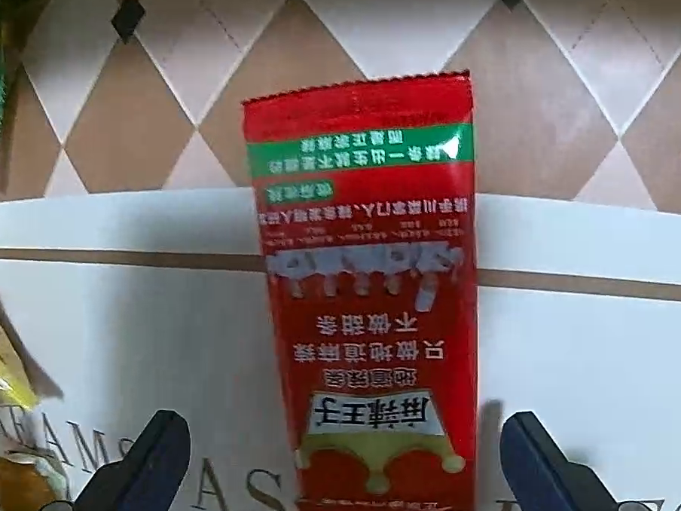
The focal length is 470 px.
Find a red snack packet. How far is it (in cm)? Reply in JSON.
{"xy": [370, 301], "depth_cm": 12.4}
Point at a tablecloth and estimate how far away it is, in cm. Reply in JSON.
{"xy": [608, 379], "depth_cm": 13.0}
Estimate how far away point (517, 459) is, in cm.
10.4
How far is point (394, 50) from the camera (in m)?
0.12
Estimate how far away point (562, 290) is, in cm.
12.7
